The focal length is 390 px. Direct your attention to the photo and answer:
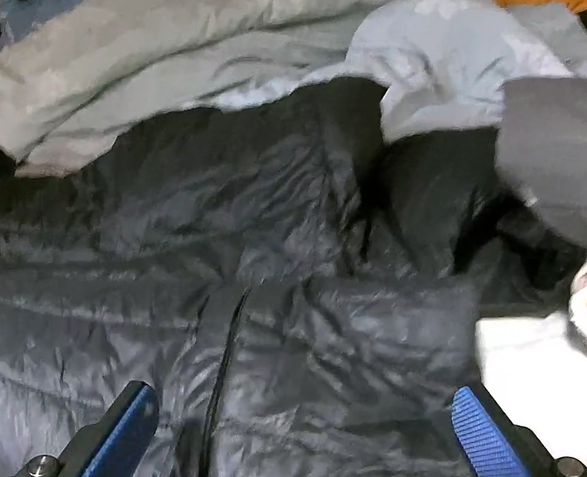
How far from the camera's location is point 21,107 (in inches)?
21.55

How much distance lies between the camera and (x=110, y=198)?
0.371 metres

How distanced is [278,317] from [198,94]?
1.543 ft

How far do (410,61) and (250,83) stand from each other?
23.0 cm

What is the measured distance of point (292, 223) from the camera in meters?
0.231

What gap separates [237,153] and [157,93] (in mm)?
354

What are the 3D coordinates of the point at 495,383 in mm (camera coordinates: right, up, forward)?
(96, -67, 158)

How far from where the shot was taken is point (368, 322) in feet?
0.470

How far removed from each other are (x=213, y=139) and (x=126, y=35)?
1.305 ft

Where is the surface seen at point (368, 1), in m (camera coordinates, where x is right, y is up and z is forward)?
(0.118, 0.391, 0.545)

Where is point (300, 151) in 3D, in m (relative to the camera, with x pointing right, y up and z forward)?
(0.004, 0.056, 0.247)

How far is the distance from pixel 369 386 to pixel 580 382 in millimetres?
119

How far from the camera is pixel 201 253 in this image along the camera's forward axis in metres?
0.256

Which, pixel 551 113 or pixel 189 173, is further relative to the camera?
pixel 189 173

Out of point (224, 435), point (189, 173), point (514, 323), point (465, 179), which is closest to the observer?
point (224, 435)

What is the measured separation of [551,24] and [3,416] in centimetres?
83.3

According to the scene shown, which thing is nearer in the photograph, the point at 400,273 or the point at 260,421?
the point at 260,421

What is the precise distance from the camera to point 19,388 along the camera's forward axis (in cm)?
13.9

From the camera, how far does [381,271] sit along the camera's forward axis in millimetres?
198

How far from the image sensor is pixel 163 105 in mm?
537

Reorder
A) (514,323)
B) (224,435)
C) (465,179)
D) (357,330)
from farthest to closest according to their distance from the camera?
(465,179)
(514,323)
(357,330)
(224,435)

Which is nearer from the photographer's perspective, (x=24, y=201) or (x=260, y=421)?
(x=260, y=421)

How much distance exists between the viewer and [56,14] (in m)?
0.765
